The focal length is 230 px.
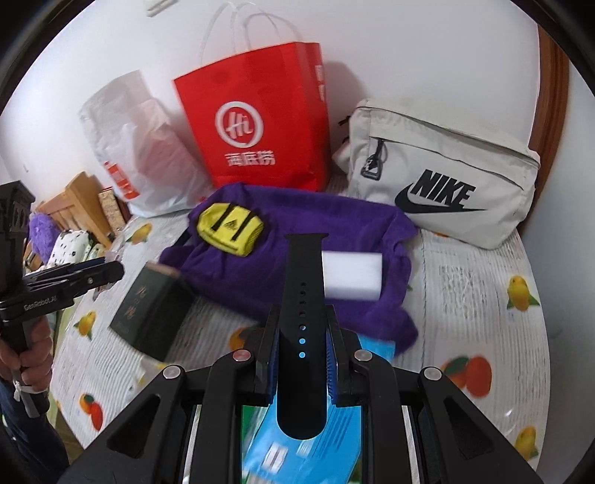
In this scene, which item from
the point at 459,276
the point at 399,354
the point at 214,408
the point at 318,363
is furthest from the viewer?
the point at 459,276

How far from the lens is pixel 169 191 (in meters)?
0.394

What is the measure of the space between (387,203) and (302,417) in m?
0.316

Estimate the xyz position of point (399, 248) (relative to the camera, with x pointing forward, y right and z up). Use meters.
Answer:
(0.268, 0.121, 0.007)

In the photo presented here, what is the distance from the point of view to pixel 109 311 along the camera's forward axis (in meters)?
0.304

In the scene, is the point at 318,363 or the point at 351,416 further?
the point at 351,416

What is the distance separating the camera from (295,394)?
3.16 inches

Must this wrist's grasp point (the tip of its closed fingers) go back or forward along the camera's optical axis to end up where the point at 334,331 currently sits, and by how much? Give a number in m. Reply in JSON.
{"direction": "back", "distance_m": 0.036}

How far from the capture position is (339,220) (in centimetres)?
35.5

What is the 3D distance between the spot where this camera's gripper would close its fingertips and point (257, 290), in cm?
17.5

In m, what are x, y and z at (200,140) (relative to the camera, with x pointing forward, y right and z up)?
(0.358, -0.188, 0.210)

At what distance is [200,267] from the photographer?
0.328 m

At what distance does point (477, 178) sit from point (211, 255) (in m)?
0.418

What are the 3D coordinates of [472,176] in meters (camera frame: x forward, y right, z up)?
(0.242, 0.239, 0.107)

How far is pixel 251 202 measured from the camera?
398mm

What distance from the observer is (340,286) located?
25.5 cm

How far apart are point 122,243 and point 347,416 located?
0.563 m

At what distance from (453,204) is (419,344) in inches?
7.79

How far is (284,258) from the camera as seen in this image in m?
0.323

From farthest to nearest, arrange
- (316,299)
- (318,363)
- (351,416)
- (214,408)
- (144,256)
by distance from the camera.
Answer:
(144,256) → (351,416) → (316,299) → (318,363) → (214,408)

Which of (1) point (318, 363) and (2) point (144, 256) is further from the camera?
(2) point (144, 256)

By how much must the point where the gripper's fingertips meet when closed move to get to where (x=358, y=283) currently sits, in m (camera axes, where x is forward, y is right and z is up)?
(0.121, 0.061, 0.003)

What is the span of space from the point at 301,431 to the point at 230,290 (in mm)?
215

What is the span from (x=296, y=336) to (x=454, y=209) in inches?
11.82

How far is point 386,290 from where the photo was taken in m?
0.243

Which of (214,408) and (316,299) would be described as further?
(316,299)

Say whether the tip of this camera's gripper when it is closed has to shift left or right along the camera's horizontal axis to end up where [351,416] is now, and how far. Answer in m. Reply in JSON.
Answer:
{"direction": "right", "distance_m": 0.038}
